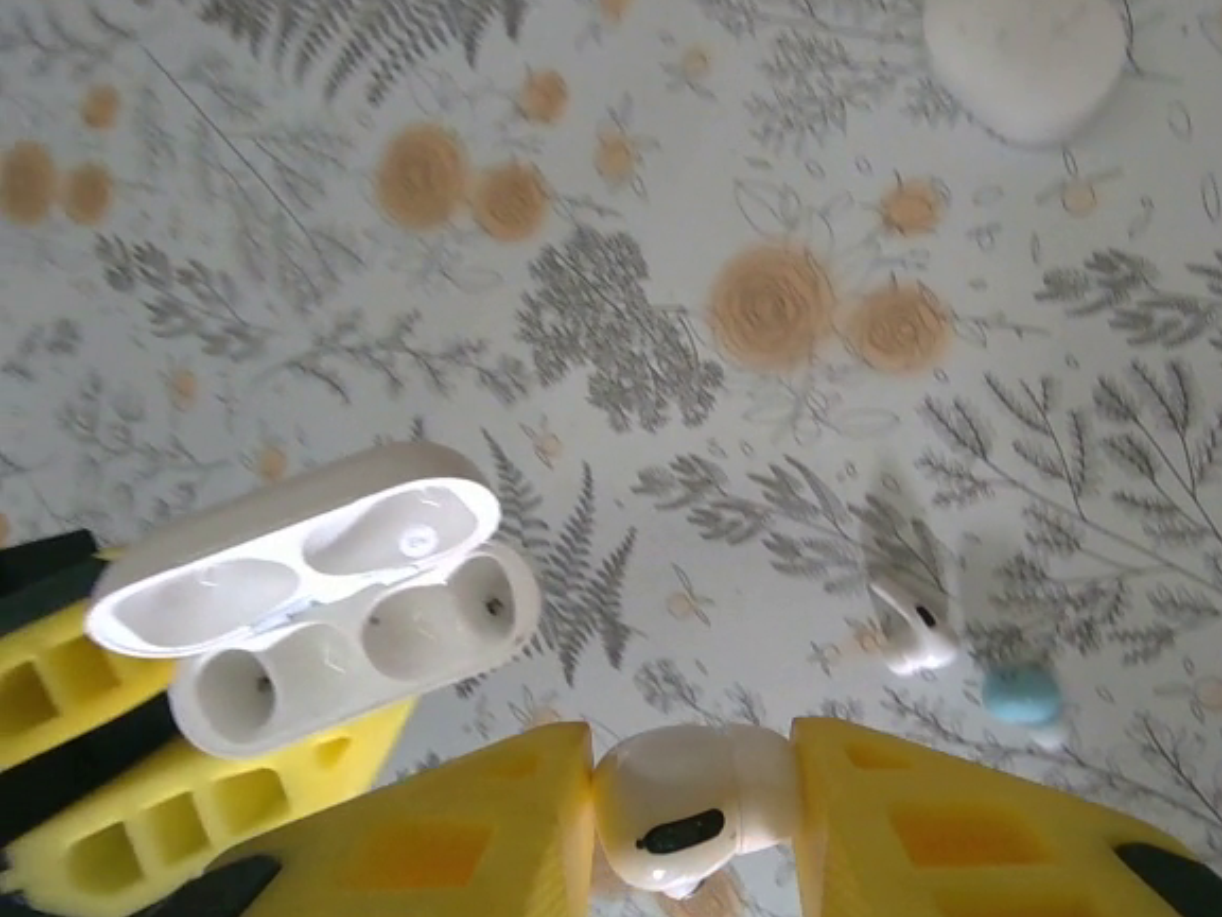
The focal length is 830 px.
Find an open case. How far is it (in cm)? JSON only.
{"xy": [317, 612], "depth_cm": 13.0}
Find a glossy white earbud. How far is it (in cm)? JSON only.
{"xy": [709, 811], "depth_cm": 8.2}
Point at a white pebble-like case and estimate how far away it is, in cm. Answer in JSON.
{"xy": [1025, 39], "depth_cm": 22.7}
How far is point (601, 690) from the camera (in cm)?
29.1
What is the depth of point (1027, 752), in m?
0.248
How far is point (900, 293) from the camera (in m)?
0.262
